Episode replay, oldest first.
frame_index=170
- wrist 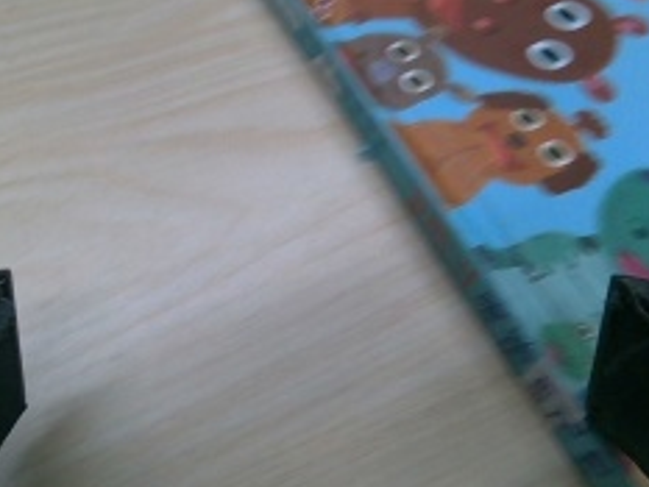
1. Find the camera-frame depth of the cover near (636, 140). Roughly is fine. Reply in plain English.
Looking through the camera, the cover near (636, 140) is about 5in away.
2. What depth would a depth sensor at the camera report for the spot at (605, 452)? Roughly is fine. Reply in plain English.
The depth of the spot at (605, 452) is 4in.
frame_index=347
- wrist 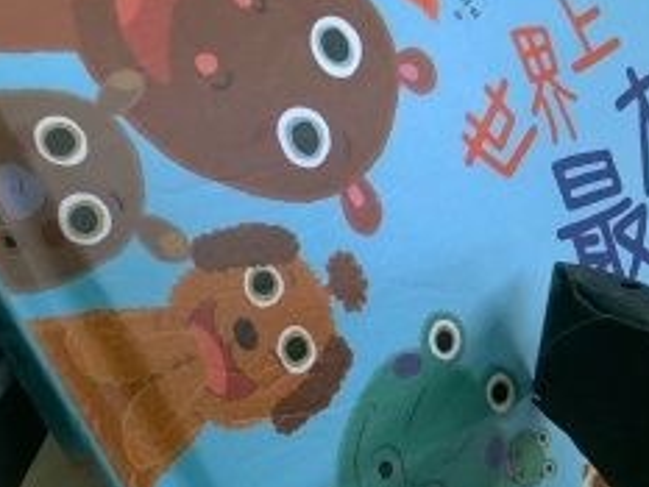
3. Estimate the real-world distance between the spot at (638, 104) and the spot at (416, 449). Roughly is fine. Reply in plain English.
The vector from the spot at (638, 104) to the spot at (416, 449) has a length of 3in.
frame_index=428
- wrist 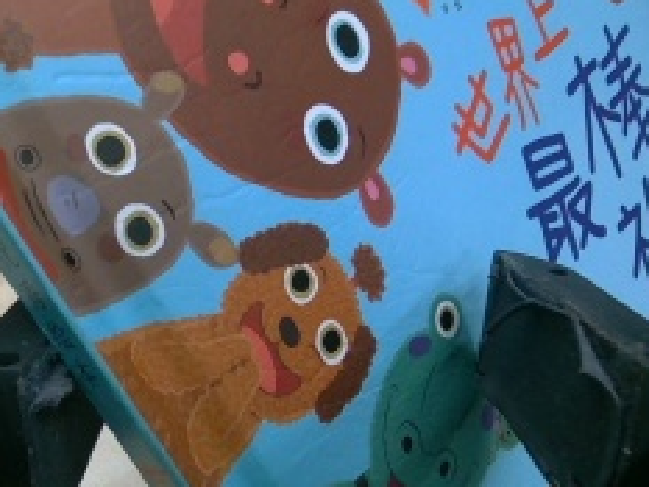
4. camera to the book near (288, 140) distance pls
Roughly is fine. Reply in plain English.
The range from the camera to the book near (288, 140) is 3in.
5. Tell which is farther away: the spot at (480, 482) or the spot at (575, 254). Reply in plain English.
Between the spot at (480, 482) and the spot at (575, 254), the one lying at greater depth is the spot at (575, 254).
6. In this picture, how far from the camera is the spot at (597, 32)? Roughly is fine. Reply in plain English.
Looking through the camera, the spot at (597, 32) is about 6in away.
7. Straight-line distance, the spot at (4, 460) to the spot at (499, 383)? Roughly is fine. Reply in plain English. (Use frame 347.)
The segment joining the spot at (4, 460) and the spot at (499, 383) has a length of 3in.
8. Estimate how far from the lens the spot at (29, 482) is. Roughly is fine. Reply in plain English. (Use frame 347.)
The estimated depth of the spot at (29, 482) from the camera is 4in.
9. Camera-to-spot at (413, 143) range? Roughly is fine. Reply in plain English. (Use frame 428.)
The spot at (413, 143) is at a depth of 4in.
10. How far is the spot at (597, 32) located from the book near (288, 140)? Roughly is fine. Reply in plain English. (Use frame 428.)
Straight-line distance, the spot at (597, 32) to the book near (288, 140): 4in.
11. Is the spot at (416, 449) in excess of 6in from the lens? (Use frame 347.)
no
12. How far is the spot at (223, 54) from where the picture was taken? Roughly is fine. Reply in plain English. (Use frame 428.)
Relative to the camera, the spot at (223, 54) sits at a depth of 3in.
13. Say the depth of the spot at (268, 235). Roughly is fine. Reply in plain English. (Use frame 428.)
As far as I can tell, the spot at (268, 235) is 3in from the camera.
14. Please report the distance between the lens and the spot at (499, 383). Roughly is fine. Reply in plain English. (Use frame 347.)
Seen from the camera, the spot at (499, 383) lies at a depth of 4in.
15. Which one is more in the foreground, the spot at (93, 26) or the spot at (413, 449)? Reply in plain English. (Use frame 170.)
Out of the spot at (93, 26) and the spot at (413, 449), closest to the camera is the spot at (413, 449).
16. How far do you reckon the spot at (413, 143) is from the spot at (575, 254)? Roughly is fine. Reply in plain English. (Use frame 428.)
A string stretched from the spot at (413, 143) to the spot at (575, 254) would measure 2in.
